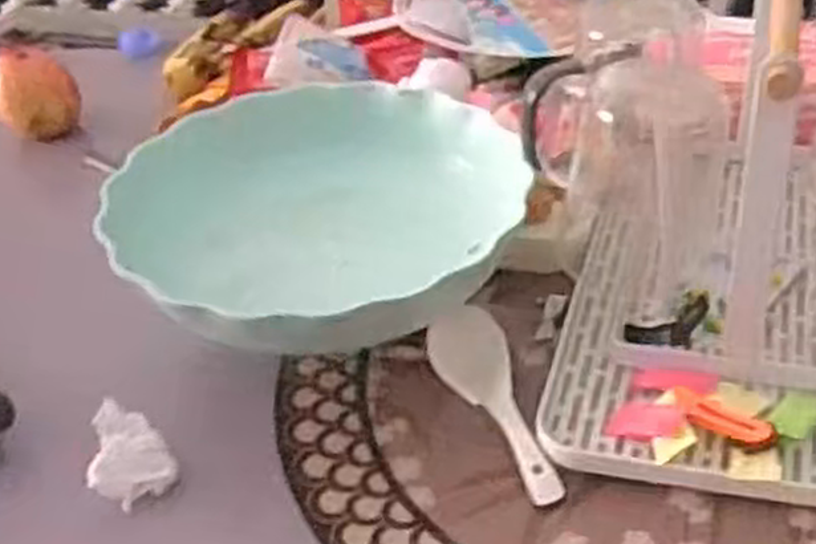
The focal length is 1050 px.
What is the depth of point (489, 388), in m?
0.545
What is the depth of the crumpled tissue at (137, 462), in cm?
52.4
